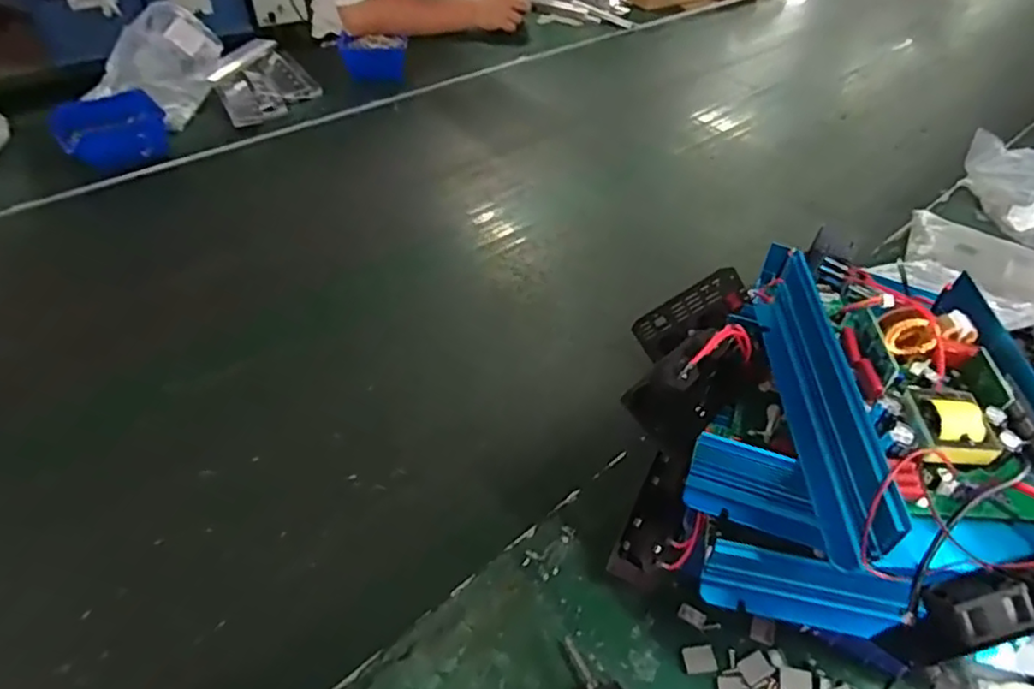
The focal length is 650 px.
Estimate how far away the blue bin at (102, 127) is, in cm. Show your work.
Edge pixels: (51, 135), (165, 114)
Actual size: about 18.1 cm
Size in the image = sqrt((165 - 51)^2 + (135 - 114)^2) = 116 px
Distance = focal length * actual size / size in the image = 650 * 18.1 / 116 = 101.4 cm
